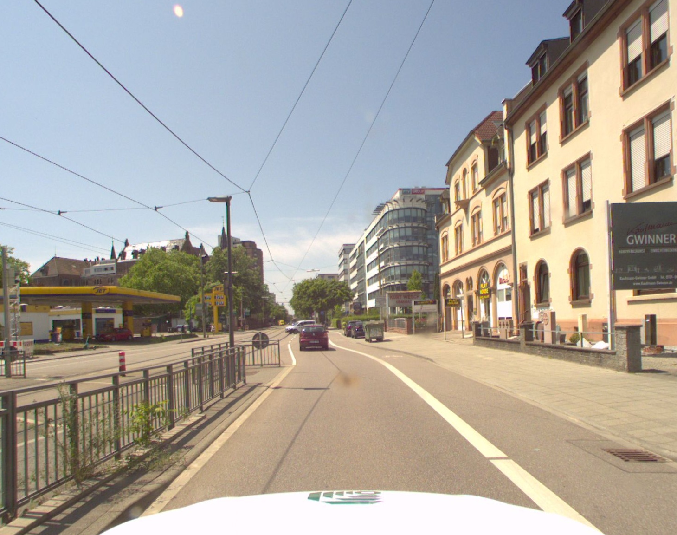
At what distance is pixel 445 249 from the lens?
124ft

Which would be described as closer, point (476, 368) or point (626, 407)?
point (626, 407)

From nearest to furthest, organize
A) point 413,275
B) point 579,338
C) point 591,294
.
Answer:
point 579,338
point 591,294
point 413,275

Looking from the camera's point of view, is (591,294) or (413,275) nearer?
(591,294)

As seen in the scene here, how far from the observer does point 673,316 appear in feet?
42.5

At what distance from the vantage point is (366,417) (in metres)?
6.77

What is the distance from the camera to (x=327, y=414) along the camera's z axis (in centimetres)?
707

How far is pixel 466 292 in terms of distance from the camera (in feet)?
105

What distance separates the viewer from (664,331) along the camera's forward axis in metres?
13.2

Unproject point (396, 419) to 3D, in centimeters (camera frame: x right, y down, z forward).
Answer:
(87, 225, 656)

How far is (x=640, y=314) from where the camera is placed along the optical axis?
1438 cm

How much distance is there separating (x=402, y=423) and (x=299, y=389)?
13.1ft

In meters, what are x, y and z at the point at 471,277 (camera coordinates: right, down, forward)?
(9.19, 0.73, 31.28)

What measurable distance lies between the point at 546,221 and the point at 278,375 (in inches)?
586

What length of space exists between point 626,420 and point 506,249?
19.7 m

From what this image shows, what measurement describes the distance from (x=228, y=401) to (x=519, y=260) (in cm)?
1902

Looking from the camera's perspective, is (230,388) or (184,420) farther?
(230,388)

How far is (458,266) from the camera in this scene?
109ft

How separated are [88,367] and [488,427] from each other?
17.8m

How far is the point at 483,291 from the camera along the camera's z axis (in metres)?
28.7

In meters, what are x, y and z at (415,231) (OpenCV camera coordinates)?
(13.46, -5.94, 80.42)

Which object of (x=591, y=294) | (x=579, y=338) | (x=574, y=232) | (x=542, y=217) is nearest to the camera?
(x=579, y=338)

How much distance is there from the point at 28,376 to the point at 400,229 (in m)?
64.9
